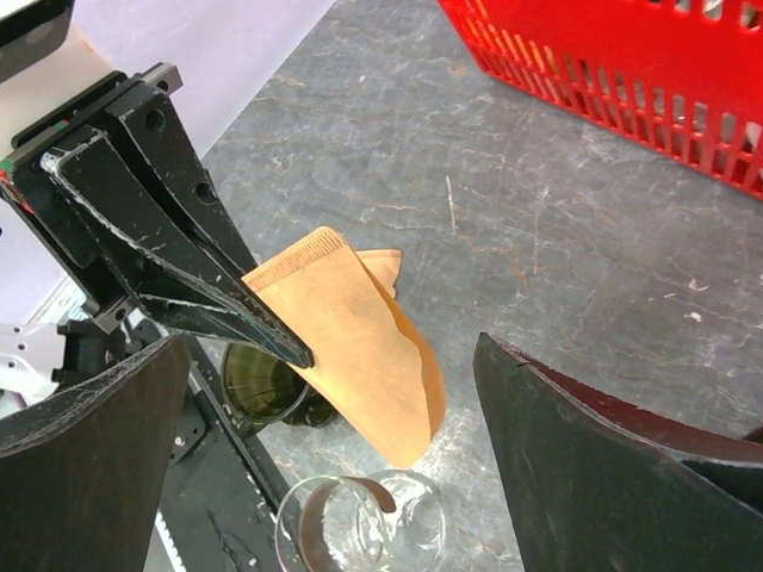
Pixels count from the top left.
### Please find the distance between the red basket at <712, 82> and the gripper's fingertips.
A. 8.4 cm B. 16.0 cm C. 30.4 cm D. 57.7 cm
C

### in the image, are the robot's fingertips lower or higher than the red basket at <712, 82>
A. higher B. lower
B

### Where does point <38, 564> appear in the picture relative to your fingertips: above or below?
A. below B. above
A

